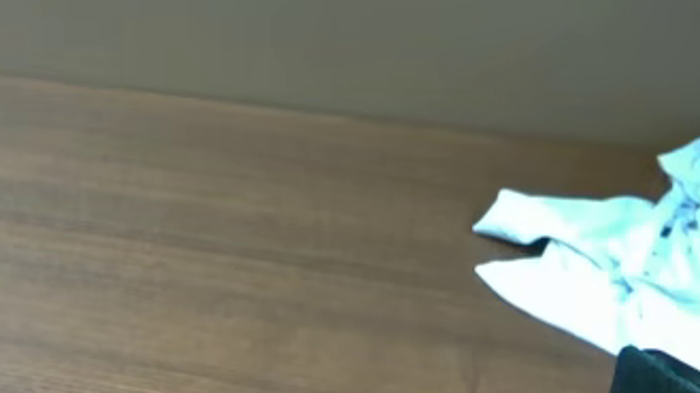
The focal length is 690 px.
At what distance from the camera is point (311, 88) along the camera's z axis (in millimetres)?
621

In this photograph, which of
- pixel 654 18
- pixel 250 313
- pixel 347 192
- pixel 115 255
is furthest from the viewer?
pixel 654 18

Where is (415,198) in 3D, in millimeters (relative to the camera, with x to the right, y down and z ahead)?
(47, 0, 519)

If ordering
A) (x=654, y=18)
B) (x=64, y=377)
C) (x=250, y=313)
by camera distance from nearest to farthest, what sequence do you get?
(x=64, y=377) < (x=250, y=313) < (x=654, y=18)

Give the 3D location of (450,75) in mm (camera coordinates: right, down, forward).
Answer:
(87, -107, 609)

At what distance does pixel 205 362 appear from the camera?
35.3cm

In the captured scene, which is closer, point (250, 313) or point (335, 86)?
point (250, 313)

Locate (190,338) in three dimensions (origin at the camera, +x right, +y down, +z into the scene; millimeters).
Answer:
(-85, 74, 366)

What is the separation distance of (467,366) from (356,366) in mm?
59

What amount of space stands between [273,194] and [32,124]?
0.714ft

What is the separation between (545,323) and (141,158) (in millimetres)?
308

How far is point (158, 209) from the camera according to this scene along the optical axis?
18.34 inches

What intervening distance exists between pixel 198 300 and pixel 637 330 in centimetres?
24.5

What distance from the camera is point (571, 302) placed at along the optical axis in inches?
16.71

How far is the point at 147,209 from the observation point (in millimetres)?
464

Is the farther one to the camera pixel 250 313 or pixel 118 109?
pixel 118 109

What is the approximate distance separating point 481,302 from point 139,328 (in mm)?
198

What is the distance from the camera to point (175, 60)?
2.003 ft

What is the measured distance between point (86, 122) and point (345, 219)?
0.802ft

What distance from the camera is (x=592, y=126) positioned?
0.633 m

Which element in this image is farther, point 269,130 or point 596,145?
point 596,145

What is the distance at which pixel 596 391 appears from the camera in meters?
0.374

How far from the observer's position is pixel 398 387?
0.358m
